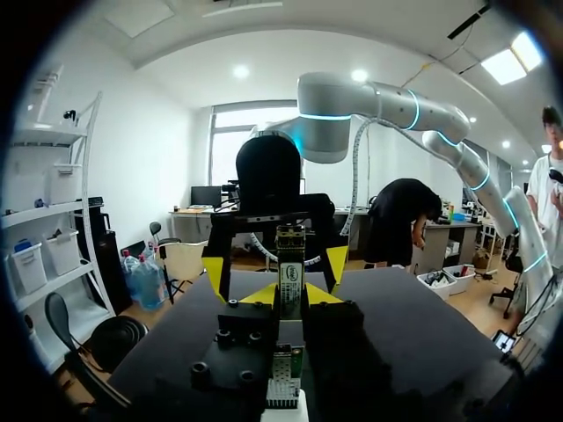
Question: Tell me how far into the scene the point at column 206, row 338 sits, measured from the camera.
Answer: approx. 10.3 inches

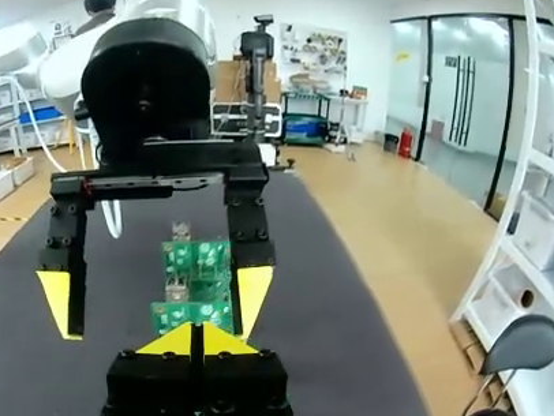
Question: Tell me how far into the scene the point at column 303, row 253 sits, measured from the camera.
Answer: approx. 19.8 inches

